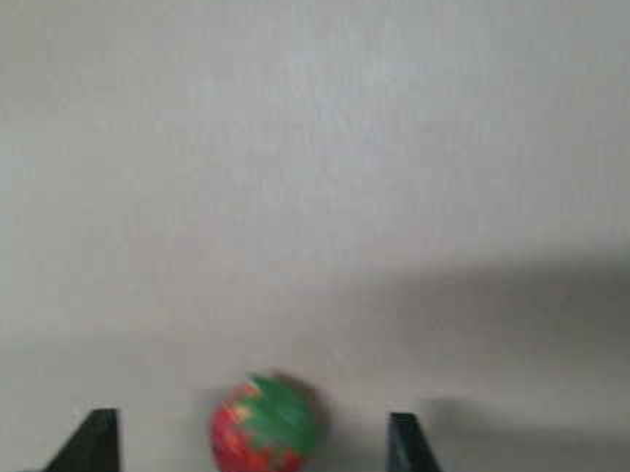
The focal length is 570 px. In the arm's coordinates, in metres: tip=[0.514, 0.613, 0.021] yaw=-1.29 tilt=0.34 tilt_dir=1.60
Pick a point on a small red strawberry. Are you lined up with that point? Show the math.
Small red strawberry: at (264, 426)
Where the gripper would land: (268, 422)
Gap right in the picture ≈ -0.001 m
Gap up in the picture ≈ -0.001 m
Picture right, in the arm's axes = (cos(yaw), sin(yaw)) = (cos(-1.29), sin(-1.29)) = (0.277, -0.961)
Picture up, in the arm's axes = (-sin(yaw), cos(yaw)) = (0.961, 0.277)
Move = gap right × picture right + gap up × picture up = -0.001 × (0.277, -0.961) + (-0.001) × (0.961, 0.277) = (-0.001, 0.001) m
Target = tip + move = (0.514, 0.613) + (-0.001, 0.001) = (0.513, 0.614) m
Length of the move = √((-0.001)² + 0.001²) = 0.001 m
Lined up (within 0.02 m)? 0.001 < 0.02, so yes
